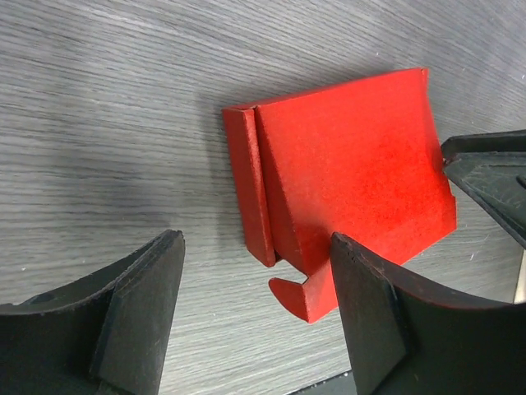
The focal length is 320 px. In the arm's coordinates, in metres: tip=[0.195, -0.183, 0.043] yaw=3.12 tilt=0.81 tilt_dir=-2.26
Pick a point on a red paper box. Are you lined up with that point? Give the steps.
Red paper box: pixel (342, 158)
Spot straight below the gripper: (226, 220)
Offset right in the picture ≈ 0.041 m
Offset up in the picture ≈ 0.035 m
Picture right, in the arm's axes = (cos(yaw), sin(yaw)) = (cos(3.12), sin(3.12)) = (-1.000, 0.022)
Picture up, in the arm's axes = (-sin(yaw), cos(yaw)) = (-0.022, -1.000)
Move = offset right · picture right + offset up · picture up = 0.041 · (-1.000, 0.022) + 0.035 · (-0.022, -1.000) = (-0.042, -0.034) m
New position = tip + move = (0.195, -0.183) + (-0.042, -0.034) = (0.153, -0.217) m
Length of the move = √((-0.042)² + (-0.034)²) = 0.054 m
Lined up (within 0.02 m)? 0.054 ≥ 0.02, so no
